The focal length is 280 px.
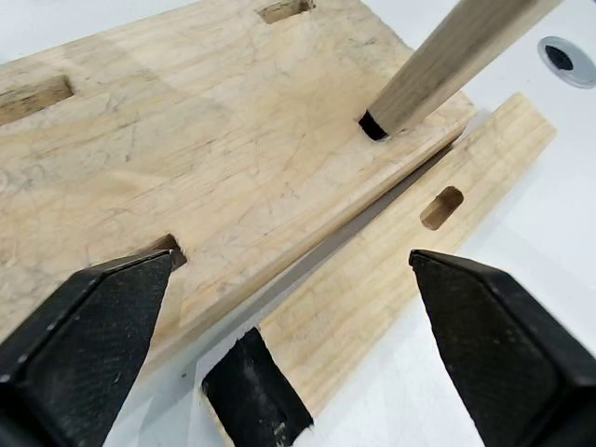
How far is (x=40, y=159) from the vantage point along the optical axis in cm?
10.8

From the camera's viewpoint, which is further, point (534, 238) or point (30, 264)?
point (534, 238)

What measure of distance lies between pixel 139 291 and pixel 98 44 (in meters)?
0.129

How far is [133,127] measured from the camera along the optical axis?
0.120 metres

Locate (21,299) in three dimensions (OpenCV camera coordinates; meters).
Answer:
(-0.088, 0.019, 0.091)

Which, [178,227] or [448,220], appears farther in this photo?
[448,220]

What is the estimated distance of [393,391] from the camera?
0.127 metres

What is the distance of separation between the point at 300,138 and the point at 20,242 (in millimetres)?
114

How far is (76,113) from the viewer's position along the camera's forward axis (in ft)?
0.385

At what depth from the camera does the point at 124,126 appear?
0.391ft

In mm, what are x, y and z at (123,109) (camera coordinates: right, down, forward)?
(-73, -57, 122)

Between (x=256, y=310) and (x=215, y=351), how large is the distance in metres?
0.024

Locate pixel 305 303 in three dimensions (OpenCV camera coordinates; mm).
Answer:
(4, 24, 109)

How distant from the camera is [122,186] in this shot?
0.361 ft

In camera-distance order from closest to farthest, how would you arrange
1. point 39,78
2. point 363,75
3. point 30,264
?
point 30,264 < point 39,78 < point 363,75

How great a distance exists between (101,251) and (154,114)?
6.4cm

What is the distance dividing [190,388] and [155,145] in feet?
0.332

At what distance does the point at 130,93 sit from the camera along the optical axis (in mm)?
125

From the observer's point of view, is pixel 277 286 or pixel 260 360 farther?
pixel 277 286

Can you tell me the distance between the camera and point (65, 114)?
0.117 metres

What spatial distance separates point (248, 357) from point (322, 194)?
7.2 cm

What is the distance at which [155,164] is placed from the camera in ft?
0.379

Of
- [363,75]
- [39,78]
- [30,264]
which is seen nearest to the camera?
[30,264]
